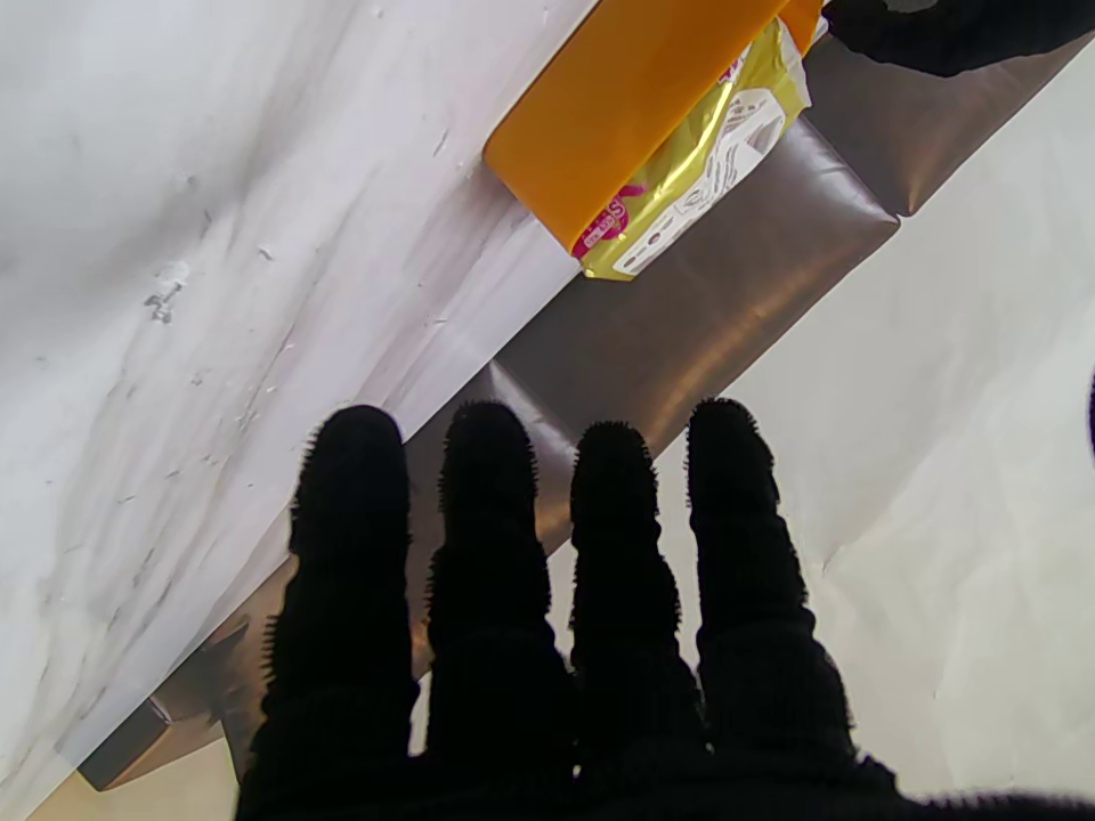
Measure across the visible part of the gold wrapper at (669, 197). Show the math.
Actual span ≈ 13.5 cm
Endpoints: (599, 277), (798, 54)
Span in the image = sqrt((798 - 599)^2 + (277 - 54)^2) = 299 px
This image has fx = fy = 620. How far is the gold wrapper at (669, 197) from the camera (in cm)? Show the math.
Distance from the camera = focal length * actual span / span in the image = 620 * 13.5 / 299 = 28.0 cm
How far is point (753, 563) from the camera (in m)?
0.112
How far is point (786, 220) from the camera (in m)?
0.625
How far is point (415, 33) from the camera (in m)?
0.193
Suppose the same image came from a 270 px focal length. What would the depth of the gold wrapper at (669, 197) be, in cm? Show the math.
Distance from the camera = focal length * actual span / span in the image = 270 * 13.5 / 299 = 12.2 cm
